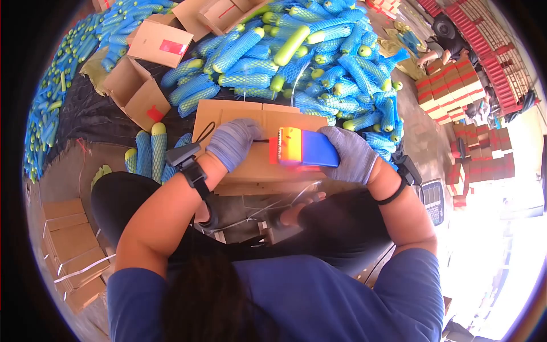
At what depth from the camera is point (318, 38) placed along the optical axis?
1.991 feet

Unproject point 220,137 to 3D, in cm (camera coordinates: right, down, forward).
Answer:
(-12.8, -6.8, 30.4)

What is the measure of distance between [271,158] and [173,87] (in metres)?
0.814

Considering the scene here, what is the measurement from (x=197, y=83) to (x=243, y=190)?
0.527 m

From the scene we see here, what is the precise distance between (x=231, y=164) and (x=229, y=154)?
20 millimetres

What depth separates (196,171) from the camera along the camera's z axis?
0.270m

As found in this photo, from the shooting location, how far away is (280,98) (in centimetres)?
81.1

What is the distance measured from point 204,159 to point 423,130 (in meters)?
1.876

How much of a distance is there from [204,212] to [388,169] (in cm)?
59.7

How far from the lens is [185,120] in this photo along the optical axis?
0.688 meters

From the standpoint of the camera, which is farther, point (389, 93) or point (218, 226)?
point (389, 93)

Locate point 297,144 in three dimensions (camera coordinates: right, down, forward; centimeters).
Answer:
(1.3, -4.8, 28.4)

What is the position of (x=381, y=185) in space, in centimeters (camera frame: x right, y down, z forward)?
(17.7, 2.0, 30.3)

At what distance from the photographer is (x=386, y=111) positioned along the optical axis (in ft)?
2.657

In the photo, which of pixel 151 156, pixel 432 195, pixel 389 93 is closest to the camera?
pixel 151 156

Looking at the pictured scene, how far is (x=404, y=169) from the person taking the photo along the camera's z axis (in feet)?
1.021

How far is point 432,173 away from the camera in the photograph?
1.131 metres

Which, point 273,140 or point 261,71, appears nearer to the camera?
point 273,140

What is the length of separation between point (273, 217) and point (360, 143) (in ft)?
1.735

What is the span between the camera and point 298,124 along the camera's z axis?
420mm

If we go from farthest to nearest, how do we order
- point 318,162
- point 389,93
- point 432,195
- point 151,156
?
1. point 389,93
2. point 432,195
3. point 151,156
4. point 318,162

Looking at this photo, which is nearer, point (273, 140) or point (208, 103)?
point (273, 140)

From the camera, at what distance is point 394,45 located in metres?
1.264
